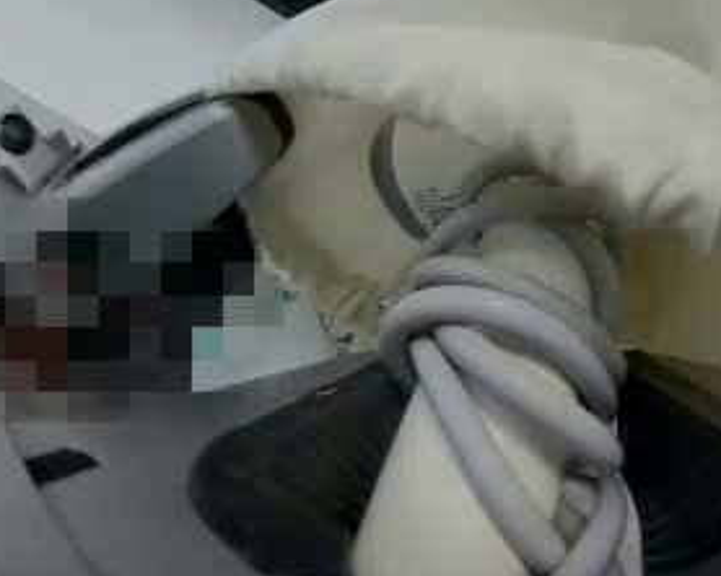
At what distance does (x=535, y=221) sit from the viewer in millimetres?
89

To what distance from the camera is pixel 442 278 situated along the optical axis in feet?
0.276

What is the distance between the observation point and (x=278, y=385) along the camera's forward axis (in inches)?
3.32

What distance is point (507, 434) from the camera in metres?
0.079

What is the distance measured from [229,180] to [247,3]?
1.465ft

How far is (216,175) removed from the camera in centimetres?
10.5

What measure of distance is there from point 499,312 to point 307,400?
4.0 cm

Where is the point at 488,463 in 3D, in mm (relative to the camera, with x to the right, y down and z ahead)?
(22, 35, 74)

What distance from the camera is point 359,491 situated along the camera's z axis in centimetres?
9.5

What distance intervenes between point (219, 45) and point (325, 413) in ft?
1.483

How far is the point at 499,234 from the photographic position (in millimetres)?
92

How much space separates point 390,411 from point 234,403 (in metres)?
0.039

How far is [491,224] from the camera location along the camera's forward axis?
0.092 meters

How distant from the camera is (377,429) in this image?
97 mm

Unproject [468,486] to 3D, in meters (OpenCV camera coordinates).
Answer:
(0.018, 0.040, 0.077)

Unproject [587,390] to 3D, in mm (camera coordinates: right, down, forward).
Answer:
(45, 24, 76)

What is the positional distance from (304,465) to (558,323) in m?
0.055
